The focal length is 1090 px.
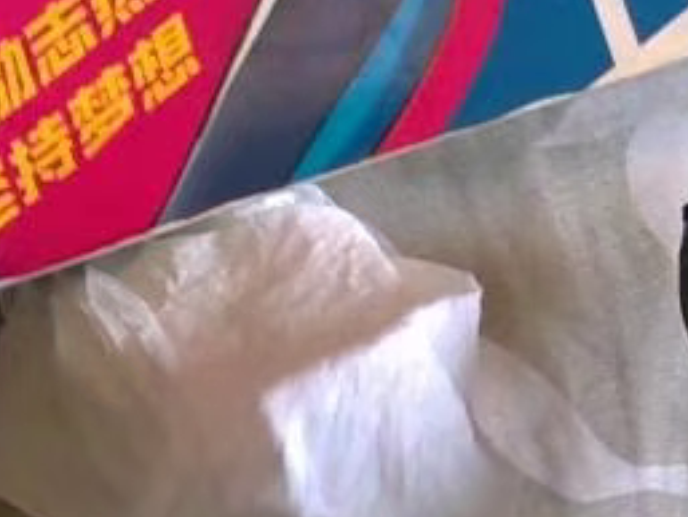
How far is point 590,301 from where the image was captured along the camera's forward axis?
111 millimetres

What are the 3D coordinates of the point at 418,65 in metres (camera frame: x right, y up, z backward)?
(0.007, 0.018, -0.105)

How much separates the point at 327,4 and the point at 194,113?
0.016 meters

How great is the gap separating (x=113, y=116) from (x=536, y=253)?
0.144ft

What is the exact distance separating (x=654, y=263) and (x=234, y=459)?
4.8 centimetres

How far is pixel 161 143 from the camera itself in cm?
10.3

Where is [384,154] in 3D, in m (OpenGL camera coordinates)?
(0.004, 0.010, -0.105)

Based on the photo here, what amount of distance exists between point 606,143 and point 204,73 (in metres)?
0.042

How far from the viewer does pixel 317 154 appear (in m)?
0.104

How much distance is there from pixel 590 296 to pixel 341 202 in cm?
2.7

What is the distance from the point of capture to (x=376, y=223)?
0.110 meters

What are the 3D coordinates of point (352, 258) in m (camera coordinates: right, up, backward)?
(0.001, 0.000, -0.104)

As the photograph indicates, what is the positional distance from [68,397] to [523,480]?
0.047 meters

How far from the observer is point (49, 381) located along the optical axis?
4.21 inches

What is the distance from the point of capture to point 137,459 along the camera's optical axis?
0.105 metres

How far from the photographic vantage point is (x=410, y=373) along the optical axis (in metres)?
0.101

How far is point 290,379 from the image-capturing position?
0.098 meters

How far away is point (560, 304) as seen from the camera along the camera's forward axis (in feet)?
0.365
